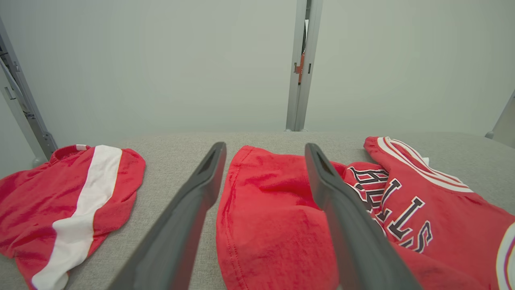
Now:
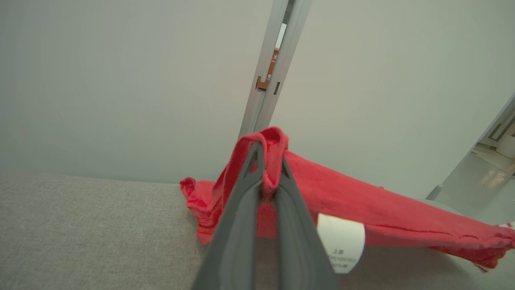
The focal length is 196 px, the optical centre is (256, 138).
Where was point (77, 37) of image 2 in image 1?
[183, 62]
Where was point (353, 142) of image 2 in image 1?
[384, 100]
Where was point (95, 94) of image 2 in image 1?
[195, 95]
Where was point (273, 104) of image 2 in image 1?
[309, 80]
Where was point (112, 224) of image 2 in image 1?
[235, 138]
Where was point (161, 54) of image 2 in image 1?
[231, 62]
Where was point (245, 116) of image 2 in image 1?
[290, 93]
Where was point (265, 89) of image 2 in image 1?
[301, 71]
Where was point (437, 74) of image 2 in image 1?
[449, 26]
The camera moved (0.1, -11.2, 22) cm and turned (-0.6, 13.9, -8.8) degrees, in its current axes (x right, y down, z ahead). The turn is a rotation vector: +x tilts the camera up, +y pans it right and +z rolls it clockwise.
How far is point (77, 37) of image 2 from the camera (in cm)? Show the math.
Match in image 1: (183, 62)
Lens distortion: too large to triangulate
Depth ≈ 37.8 cm
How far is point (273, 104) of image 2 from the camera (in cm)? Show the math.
Match in image 1: (309, 80)
Lens distortion: small
With the camera's turn undone = (309, 80) rotated by (0.6, -13.9, 8.8) degrees = (268, 85)
Parallax in y = 85 - 104 = -19 px
Pixels from centre = 85 - 138 = -53 px
Depth = (focal length · move down - pixels from centre · move ahead) / parallax = (196 · (-11.2) - (-53) · 22) / (-19) = (-2195.2 - (-1166)) / (-19) = -1029.2 / (-19) = 54.2 cm
